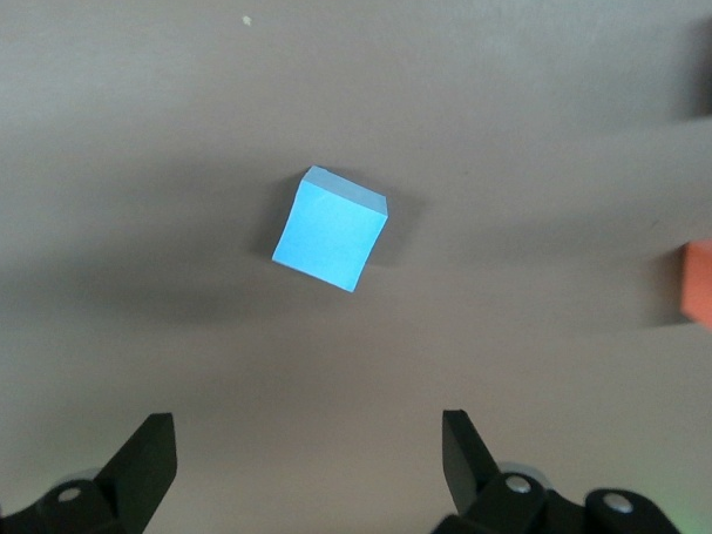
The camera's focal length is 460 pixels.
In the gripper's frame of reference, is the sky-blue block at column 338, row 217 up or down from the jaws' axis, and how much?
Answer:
Up 6.8cm
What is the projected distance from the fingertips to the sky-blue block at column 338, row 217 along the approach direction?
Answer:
12.5cm
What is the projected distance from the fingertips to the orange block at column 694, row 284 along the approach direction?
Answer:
17.5cm
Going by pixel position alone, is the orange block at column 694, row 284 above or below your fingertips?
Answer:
Above
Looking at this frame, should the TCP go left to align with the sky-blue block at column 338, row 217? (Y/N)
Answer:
N
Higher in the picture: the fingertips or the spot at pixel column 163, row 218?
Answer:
The spot at pixel column 163, row 218
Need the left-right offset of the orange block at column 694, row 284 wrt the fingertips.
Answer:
Right 28.0cm
